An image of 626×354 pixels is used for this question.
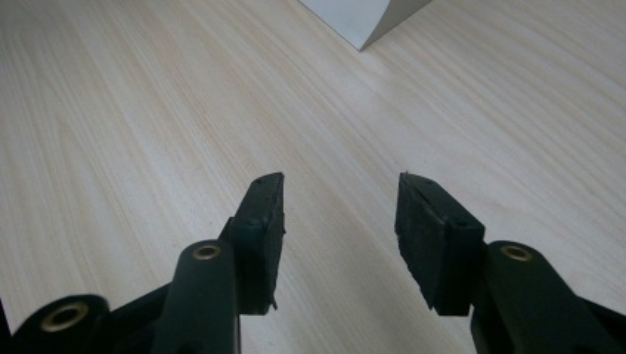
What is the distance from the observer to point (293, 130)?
8.00 inches

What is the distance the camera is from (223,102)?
0.707ft

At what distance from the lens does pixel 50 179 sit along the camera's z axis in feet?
0.68

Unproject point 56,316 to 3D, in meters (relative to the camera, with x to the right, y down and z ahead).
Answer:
(-0.044, 0.024, 0.055)

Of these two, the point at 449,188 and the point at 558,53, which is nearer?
the point at 449,188

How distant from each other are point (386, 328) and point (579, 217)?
0.391 feet

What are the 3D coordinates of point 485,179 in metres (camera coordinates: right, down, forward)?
(0.098, 0.001, 0.181)

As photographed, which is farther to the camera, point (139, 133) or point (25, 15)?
point (25, 15)

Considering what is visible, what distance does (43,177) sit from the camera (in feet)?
0.68

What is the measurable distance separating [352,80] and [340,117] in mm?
29

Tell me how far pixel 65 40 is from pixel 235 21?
13.6 cm

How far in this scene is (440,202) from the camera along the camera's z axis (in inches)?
3.16

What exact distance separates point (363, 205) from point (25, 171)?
22.2 cm

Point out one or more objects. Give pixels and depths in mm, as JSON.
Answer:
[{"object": "rack", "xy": [362, 18], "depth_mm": 229}]

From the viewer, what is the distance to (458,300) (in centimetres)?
7.5

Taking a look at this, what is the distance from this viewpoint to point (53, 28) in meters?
0.25

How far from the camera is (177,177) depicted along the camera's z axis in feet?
0.65
